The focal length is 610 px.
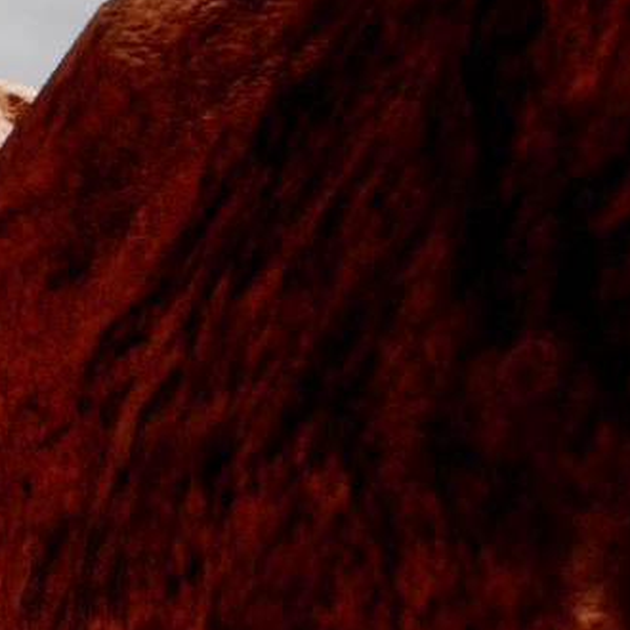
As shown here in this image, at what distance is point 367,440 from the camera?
1.97 m

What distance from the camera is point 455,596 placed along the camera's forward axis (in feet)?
5.63

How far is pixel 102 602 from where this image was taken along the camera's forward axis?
3.04 meters

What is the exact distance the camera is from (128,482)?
9.53ft

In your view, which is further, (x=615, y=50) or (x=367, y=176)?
(x=367, y=176)

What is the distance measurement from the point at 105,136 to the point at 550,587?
97.1 inches

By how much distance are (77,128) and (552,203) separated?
215cm

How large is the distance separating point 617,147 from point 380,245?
2.79 feet

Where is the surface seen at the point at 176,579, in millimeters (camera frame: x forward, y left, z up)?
(2586, 487, -949)

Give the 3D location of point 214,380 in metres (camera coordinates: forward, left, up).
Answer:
(2.52, 0.37, -0.23)

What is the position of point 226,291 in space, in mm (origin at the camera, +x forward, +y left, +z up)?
(2546, 342, 114)

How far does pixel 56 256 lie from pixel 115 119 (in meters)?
0.70

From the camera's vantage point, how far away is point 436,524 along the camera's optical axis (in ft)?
5.81

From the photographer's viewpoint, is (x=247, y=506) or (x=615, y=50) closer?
(x=615, y=50)

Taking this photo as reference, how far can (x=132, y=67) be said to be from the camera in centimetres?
270

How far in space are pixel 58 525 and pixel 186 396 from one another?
144 cm

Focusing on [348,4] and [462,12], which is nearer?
[462,12]

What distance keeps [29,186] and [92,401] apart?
105cm

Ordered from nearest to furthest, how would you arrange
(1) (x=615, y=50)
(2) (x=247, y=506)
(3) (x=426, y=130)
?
(1) (x=615, y=50)
(3) (x=426, y=130)
(2) (x=247, y=506)

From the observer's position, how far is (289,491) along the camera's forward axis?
2181mm

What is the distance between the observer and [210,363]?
2.55m

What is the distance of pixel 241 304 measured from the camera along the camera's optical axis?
248 centimetres

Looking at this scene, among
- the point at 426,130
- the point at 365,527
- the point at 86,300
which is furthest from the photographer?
the point at 86,300
